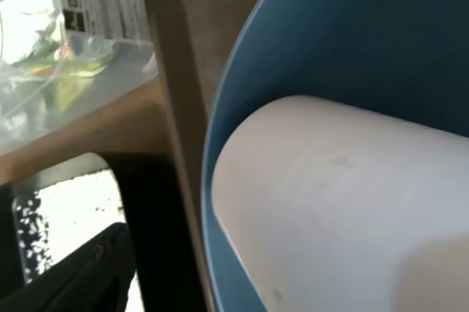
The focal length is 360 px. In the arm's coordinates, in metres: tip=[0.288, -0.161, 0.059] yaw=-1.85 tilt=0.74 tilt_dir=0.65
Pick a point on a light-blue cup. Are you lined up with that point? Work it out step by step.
Light-blue cup: at (416, 22)
Spot straight below the gripper: (330, 191)
Error right in the image ≈ 0.033 m
Error up in the image ≈ 0.065 m
Image right, in the arm's axes = (cos(yaw), sin(yaw)) = (cos(-1.85), sin(-1.85)) = (-0.276, -0.961)
Image up, in the arm's axes = (-sin(yaw), cos(yaw)) = (0.961, -0.276)
Move = error right × image right + error up × image up = 0.033 × (-0.276, -0.961) + 0.065 × (0.961, -0.276) = (0.053, -0.050) m
Goal = tip + move = (0.288, -0.161) + (0.053, -0.050) = (0.341, -0.211) m
Length of the move = √(0.053² + (-0.050)²) = 0.073 m
Lined up (within 0.02 m)? 0.073 ≥ 0.02, so no
